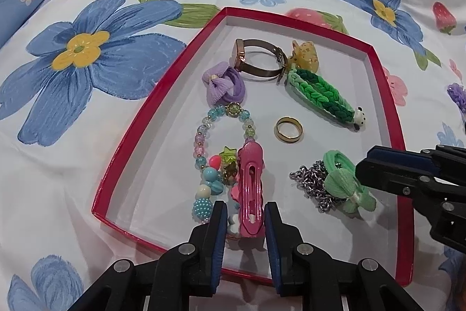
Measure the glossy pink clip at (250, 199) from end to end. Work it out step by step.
Actual size ≈ 5.7 cm
Edges: (250, 141), (251, 237)
Size in pixels = √((251 − 250)² + (237 − 141)²) = 96 px
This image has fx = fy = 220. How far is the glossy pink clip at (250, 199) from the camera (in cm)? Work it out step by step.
Depth = focal length × actual size ÷ size in pixels = 220 × 5.7 ÷ 96 = 13.1 cm
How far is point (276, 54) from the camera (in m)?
0.227
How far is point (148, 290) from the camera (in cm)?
6.2
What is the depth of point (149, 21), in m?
0.219
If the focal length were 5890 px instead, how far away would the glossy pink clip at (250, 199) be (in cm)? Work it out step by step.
Depth = focal length × actual size ÷ size in pixels = 5890 × 5.7 ÷ 96 = 349.7 cm
